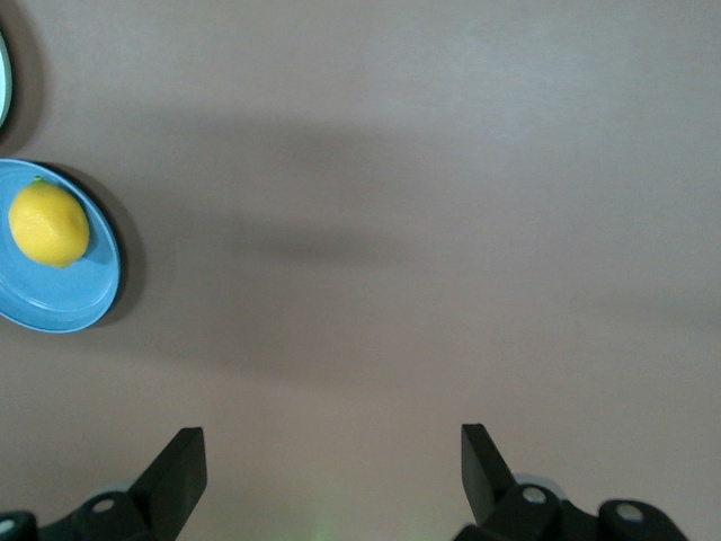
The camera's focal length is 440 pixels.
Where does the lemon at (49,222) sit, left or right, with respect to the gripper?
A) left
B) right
A) left
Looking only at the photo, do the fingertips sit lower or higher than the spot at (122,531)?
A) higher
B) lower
A) higher
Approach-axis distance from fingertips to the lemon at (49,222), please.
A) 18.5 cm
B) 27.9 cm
B) 27.9 cm
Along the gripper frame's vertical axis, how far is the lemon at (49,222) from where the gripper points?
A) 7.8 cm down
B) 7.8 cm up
B) 7.8 cm up
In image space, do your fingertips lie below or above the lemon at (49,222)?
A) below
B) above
A) below
